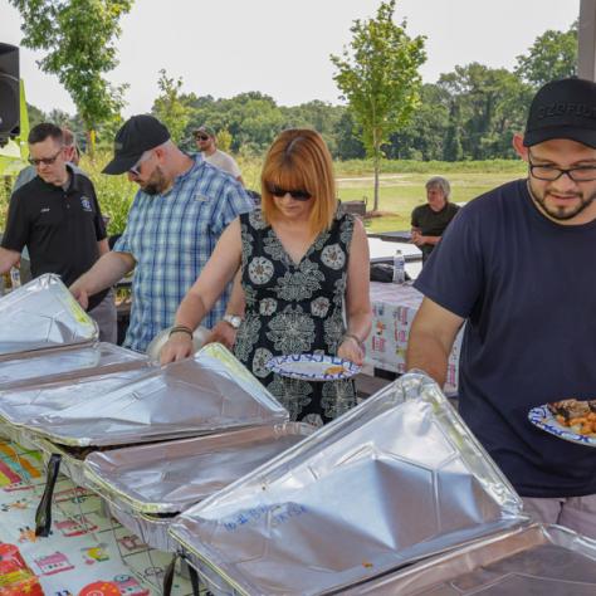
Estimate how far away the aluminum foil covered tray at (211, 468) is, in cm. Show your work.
Endpoints: (83, 468), (312, 431)
True size ≈ 31.8 cm
Size in the image = √((312 − 83)² + (468 − 431)²) = 232 px
Focal length ≈ 770 px
Depth = focal length × true size / size in the image = 770 × 31.8 / 232 = 105.5 cm
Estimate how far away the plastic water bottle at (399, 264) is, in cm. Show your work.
Endpoints: (399, 249), (398, 283)
True size ≈ 19.4 cm
Size in the image = √((399 − 398)² + (283 − 249)²) = 34 px
Depth = focal length × true size / size in the image = 770 × 19.4 / 34 = 439.4 cm
